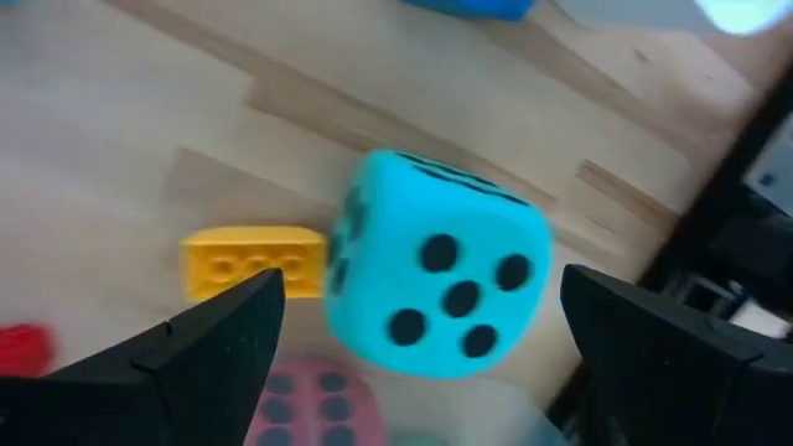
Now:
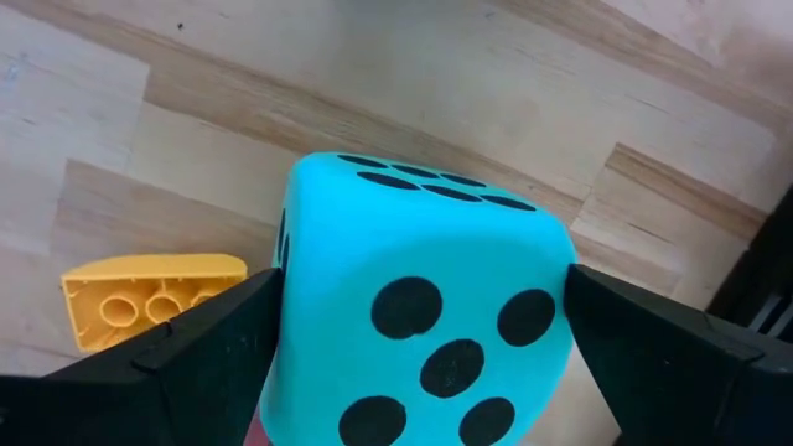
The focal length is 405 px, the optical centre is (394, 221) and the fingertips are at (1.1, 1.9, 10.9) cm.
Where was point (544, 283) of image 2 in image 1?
[526, 251]
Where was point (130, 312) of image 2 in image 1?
[229, 271]
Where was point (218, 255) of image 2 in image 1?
[296, 228]
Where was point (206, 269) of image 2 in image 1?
[289, 238]
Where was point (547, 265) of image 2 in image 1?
[530, 240]
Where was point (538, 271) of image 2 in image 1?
[523, 243]
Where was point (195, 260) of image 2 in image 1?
[279, 231]
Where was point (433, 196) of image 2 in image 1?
[462, 187]
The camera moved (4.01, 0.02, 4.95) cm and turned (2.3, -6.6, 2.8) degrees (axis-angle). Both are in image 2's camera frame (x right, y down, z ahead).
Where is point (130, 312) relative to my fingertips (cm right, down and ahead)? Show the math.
Same point in image 1: (229, 271)
Lens distortion: small
With the camera's turn undone = (229, 271) rotated by (-2.3, 6.6, -2.8) degrees = (283, 292)
Disparity in x = 283 - 130 = 153 px
Pixels from centre = 283 - 394 = -111 px
Depth = (focal length * move right - pixels from centre * move ahead) / disparity = (405 * 4.01 - (-111) * 4.95) / 153 = (1624.05 - (-549.45)) / 153 = 2173.5 / 153 = 14.2 cm
Right of the camera: about -9.4 cm
Down from the camera: about 3.3 cm
From the fingertips = (right, down, depth) - fingertips = (-9.4, 3.3, 14.2) - (1.1, 1.9, 10.9) = (-10.5, 1.4, 3.3) cm
Would closing now pinch that exact spot? no
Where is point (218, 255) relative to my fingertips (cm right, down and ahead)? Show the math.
Same point in image 1: (296, 228)
Lens distortion: small
With the camera's turn undone = (296, 228) rotated by (-2.3, 6.6, -2.8) degrees = (345, 248)
Disparity in x = 345 - 218 = 127 px
Pixels from centre = 345 - 394 = -49 px
Depth = (focal length * move right - pixels from centre * move ahead) / disparity = (405 * 4.01 - (-49) * 4.95) / 127 = (1624.05 - (-242.55)) / 127 = 1866.6 / 127 = 14.7 cm
Right of the camera = (x - centre x) * depth / focal length = (218 - 394) * 14.7 / 405 = -6.4 cm
Down from the camera = (y - centre y) * depth / focal length = (255 - 221) * 14.7 / 405 = 1.2 cm
From the fingertips = (right, down, depth) - fingertips = (-6.4, 1.2, 14.7) - (1.1, 1.9, 10.9) = (-7.5, -0.7, 3.8) cm
Would closing now pinch that exact spot? no
